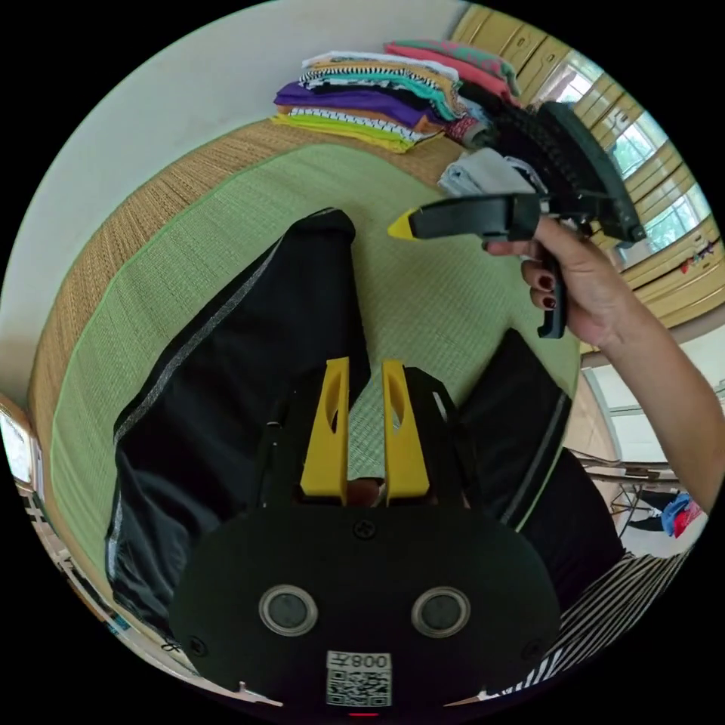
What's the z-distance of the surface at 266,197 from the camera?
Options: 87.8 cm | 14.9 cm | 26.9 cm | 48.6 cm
26.9 cm
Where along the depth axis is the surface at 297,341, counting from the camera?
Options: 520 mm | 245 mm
245 mm
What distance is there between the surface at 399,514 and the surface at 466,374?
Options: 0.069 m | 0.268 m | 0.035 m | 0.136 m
0.268 m
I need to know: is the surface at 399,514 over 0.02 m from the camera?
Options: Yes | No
Yes
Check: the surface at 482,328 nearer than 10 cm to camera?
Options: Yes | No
No
